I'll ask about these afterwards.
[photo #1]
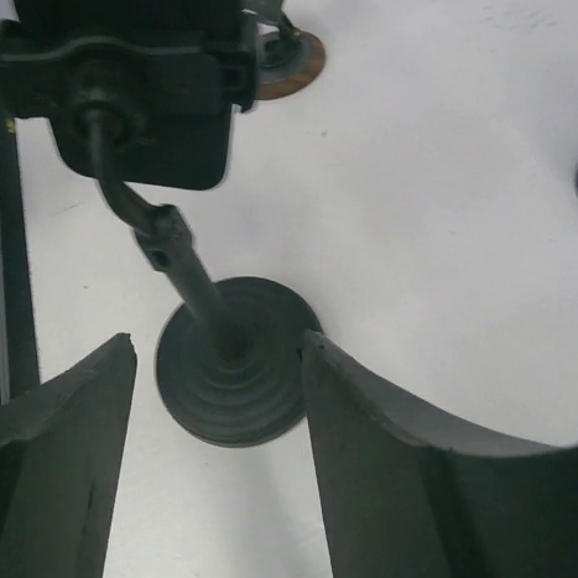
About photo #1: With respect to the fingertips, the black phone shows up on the left side of the frame.
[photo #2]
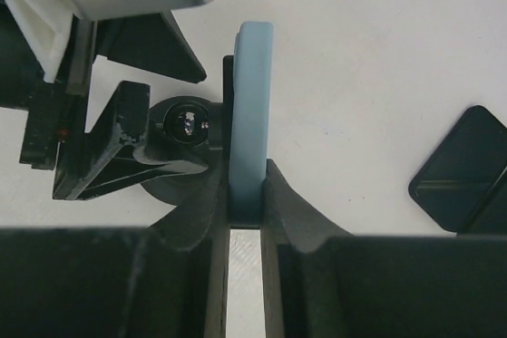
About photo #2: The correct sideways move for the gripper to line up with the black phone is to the right.
